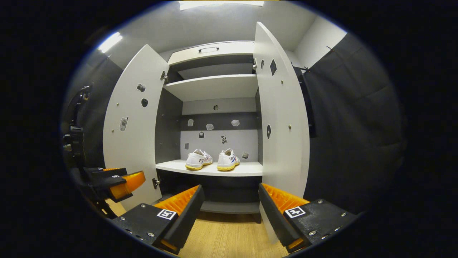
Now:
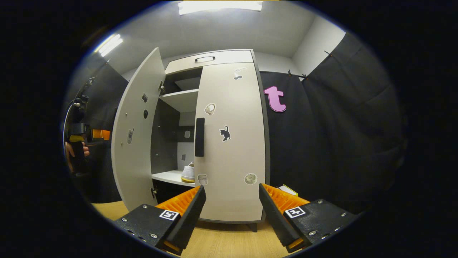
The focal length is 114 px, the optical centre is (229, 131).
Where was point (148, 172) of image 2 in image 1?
[152, 161]
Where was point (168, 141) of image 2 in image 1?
[171, 129]
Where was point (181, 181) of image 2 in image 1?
[185, 169]
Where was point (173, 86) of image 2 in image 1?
[176, 75]
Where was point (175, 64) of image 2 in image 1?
[178, 55]
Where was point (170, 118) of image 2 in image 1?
[173, 107]
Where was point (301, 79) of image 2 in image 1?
[303, 71]
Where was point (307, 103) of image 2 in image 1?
[310, 96]
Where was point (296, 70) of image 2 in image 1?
[298, 63]
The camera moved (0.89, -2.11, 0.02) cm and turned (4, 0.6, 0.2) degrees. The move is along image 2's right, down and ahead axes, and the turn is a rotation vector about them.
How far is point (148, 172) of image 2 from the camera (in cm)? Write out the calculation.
Match in image 1: (152, 161)
Lens distortion: too large to triangulate
Estimated depth: about 40.4 cm
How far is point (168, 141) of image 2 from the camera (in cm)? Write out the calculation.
Match in image 1: (171, 129)
Lens distortion: too large to triangulate
Estimated depth: about 60.9 cm
